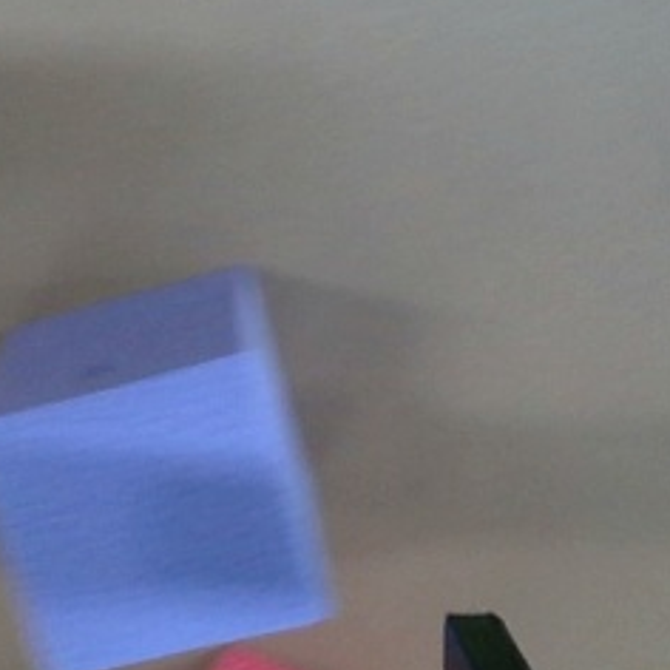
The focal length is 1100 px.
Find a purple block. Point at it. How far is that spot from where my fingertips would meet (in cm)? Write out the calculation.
Where the fingertips would meet: pixel (122, 637), depth ≈ 16.4 cm
Purple block: pixel (126, 444), depth ≈ 20.9 cm
Ahead = object depth - fingertip depth = 20.9 - 16.4 = 4.5 cm
Right of the fingertips ≈ -0.2 cm
Down from the fingertips ≈ -2.0 cm
Distance = sqrt(ahead^2 + right^2 + down^2) = sqrt(4.5^2 + (-0.2)^2 + (-2.0)^2) = 4.9 cm
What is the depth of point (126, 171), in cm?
25.8
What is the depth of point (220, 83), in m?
0.252
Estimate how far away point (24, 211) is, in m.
0.261
